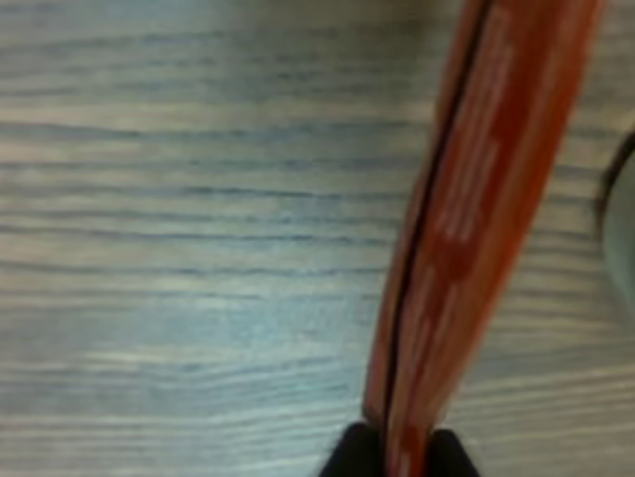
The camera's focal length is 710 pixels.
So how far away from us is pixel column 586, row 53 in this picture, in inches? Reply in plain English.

The distance between the lens and pixel column 586, row 53 is 5.6 in.

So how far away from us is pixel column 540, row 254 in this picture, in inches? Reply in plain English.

The distance between the lens and pixel column 540, row 254 is 6.8 in.

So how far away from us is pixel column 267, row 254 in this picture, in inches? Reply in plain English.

The distance between the lens and pixel column 267, row 254 is 6.8 in.

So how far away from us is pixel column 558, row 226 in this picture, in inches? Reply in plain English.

The distance between the lens and pixel column 558, row 226 is 6.6 in.

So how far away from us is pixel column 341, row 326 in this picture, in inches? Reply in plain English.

The distance between the lens and pixel column 341, row 326 is 7.3 in.

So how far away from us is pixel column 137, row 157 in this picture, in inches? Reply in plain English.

The distance between the lens and pixel column 137, row 157 is 6.3 in.

